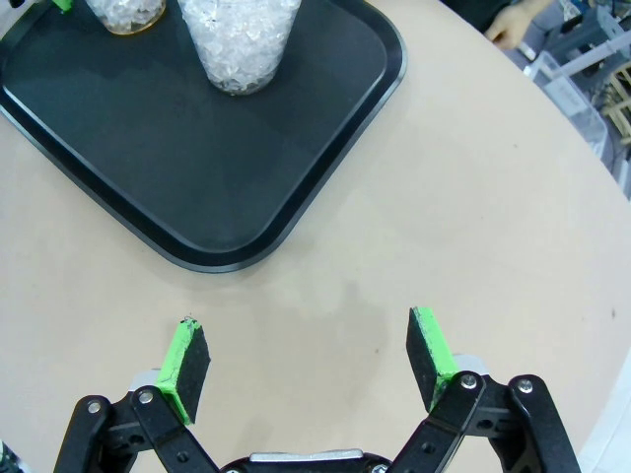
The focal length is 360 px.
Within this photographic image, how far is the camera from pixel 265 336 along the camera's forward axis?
0.802 ft

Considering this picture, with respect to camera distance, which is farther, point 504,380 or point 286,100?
point 504,380

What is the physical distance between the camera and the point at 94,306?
8.80 inches

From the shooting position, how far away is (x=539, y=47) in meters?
1.401

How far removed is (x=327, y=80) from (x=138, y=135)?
150 millimetres

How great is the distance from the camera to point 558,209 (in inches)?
11.70

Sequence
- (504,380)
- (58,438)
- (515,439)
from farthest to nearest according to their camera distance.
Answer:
1. (504,380)
2. (58,438)
3. (515,439)

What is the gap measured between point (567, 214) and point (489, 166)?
0.110 m

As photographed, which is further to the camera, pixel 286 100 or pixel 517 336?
pixel 517 336

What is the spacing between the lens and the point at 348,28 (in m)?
0.266

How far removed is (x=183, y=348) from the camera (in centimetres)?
11.1

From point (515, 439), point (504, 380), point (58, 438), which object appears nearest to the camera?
point (515, 439)

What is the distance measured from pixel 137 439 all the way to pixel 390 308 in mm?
207

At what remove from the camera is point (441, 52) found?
28.4 cm

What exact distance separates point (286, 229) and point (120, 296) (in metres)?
0.129

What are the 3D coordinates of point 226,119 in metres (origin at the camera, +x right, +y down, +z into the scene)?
(-0.065, -0.092, 0.245)

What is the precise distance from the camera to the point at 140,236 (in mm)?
221

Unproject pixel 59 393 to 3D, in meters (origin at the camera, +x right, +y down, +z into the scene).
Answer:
(-0.201, 0.116, 0.213)

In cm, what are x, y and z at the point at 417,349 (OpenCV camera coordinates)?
(3.7, 3.7, 12.3)

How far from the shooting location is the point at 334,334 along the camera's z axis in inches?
9.94

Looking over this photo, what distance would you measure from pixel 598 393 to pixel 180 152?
0.499 meters

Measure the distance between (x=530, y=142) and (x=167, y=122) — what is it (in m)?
0.325

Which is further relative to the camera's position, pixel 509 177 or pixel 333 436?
pixel 509 177
